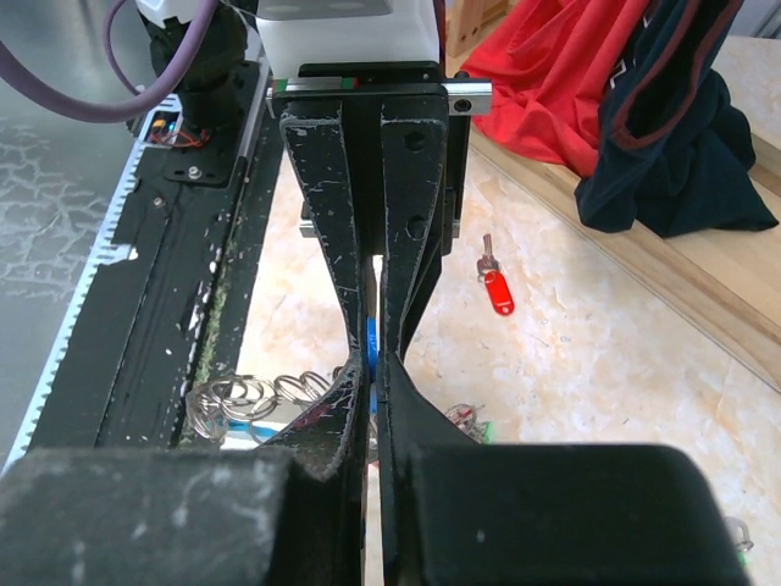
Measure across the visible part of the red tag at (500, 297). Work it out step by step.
Real size ~ 5.0 cm
Opposite edges: (490, 271), (508, 315)
Size in the image = sqrt((508 - 490)**2 + (315 - 271)**2) = 48 px
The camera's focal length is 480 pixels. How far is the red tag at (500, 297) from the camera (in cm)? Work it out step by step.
Distance = focal length * real size / size in the image = 480 * 5.0 / 48 = 50.0 cm
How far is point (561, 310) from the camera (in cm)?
48.2
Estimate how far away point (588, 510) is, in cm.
3.6
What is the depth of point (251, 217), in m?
0.52
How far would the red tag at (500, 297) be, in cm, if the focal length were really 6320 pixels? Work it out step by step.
Distance = focal length * real size / size in the image = 6320 * 5.0 / 48 = 658.3 cm
